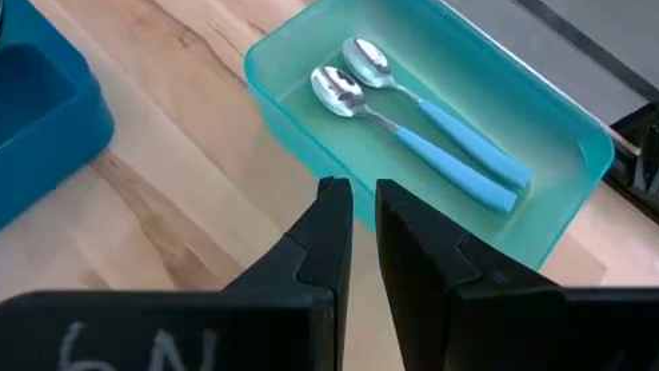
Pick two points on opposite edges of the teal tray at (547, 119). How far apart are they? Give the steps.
Actual span ≈ 18.7 cm
Edges: (285, 22), (563, 233)
Span in pixels = √((563 - 285)² + (233 - 22)²) = 349 px
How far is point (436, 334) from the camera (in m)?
0.067
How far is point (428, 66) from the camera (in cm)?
31.1
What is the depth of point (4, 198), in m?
0.228
